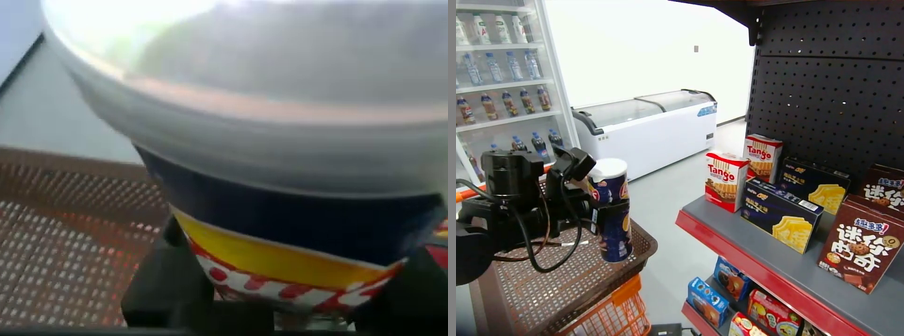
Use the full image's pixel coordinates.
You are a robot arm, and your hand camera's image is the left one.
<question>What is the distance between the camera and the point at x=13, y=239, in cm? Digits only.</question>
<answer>35.2</answer>
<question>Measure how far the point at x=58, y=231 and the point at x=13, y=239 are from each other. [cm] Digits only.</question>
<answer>4.9</answer>
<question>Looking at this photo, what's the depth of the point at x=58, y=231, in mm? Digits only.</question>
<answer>350</answer>
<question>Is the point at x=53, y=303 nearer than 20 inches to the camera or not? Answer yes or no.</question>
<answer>Yes.</answer>
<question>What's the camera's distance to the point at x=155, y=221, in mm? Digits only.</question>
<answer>330</answer>
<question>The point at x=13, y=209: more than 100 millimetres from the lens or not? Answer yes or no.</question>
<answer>Yes.</answer>
